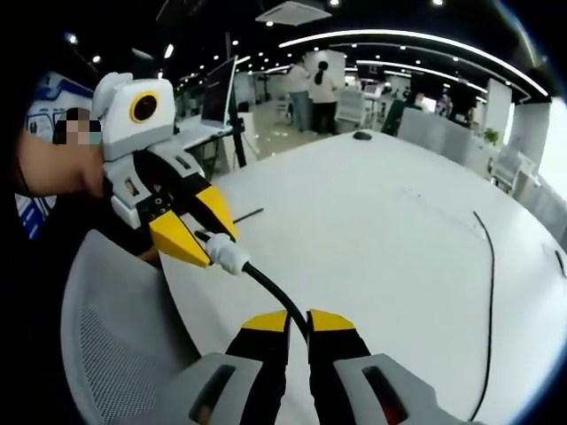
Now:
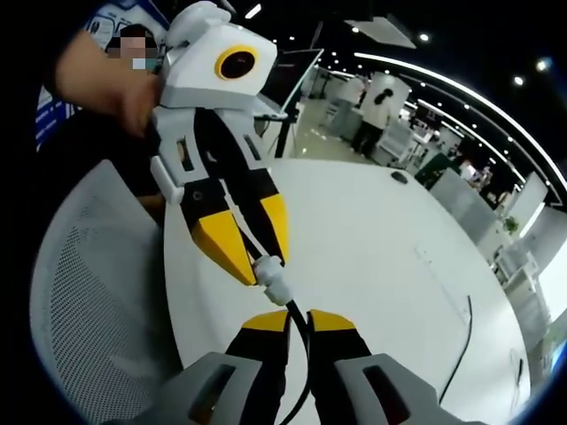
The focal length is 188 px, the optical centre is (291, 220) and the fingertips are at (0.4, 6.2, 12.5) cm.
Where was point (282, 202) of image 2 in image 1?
[217, 191]
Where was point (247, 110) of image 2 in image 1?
[172, 137]
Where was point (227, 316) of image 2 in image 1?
[232, 316]
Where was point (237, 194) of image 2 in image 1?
[180, 200]
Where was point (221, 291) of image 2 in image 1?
[222, 295]
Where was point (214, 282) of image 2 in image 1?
[214, 290]
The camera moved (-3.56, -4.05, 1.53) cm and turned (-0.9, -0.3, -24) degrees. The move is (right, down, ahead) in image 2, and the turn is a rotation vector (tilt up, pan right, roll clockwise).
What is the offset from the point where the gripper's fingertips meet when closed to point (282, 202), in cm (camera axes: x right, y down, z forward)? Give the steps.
Match in image 1: (217, 191)
Lens distortion: too large to triangulate
Estimated depth ~ 13.2 cm
Right of the camera = (x - centre x) * depth / focal length = (282 - 291) * 13.2 / 188 = -0.6 cm
Down from the camera = (y - centre y) * depth / focal length = (202 - 220) * 13.2 / 188 = -1.3 cm
From the fingertips = (right, down, depth) - fingertips = (-0.6, -1.3, 13.2) - (0.4, 6.2, 12.5) = (-1.0, -7.5, 0.7) cm
Is that point where the fingertips would close? no
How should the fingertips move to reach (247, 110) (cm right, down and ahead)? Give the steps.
Match in image 1: (172, 137)
Lens distortion: too large to triangulate
Estimated depth ~ 13.2 cm
Right of the camera ~ -3.6 cm
Down from the camera ~ -9.0 cm
From the fingertips = (right, down, depth) - fingertips = (-3.6, -9.0, 13.2) - (0.4, 6.2, 12.5) = (-4.0, -15.2, 0.7) cm
Is that point where the fingertips would close? no
